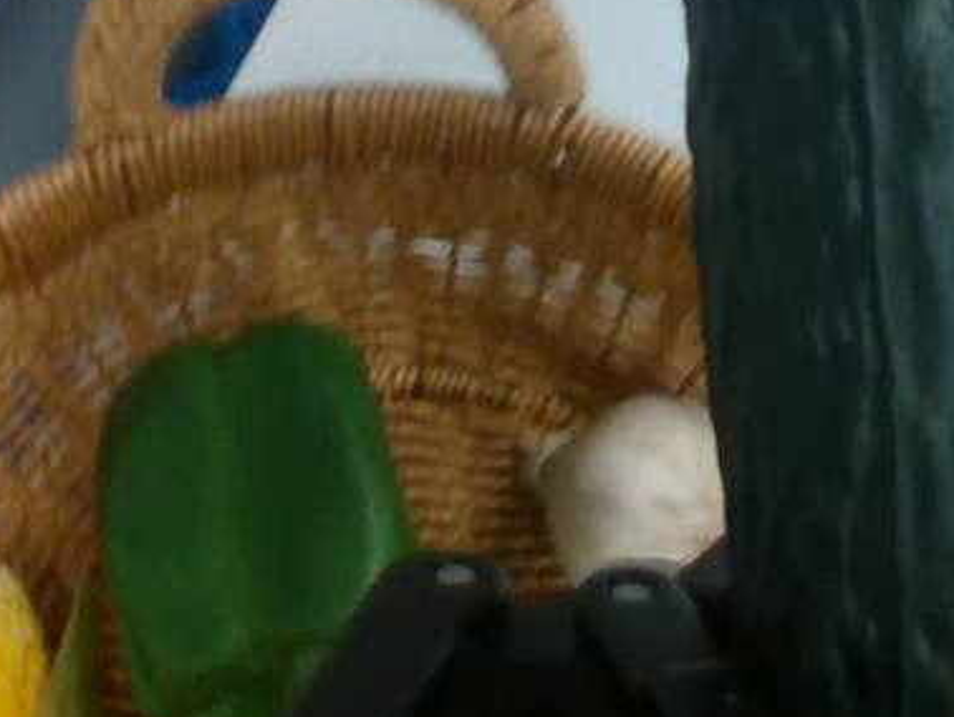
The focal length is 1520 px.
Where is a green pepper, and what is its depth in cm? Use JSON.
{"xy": [253, 516], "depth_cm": 31.9}
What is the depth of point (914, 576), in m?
0.118
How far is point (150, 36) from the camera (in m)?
0.341
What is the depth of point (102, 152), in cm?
34.3
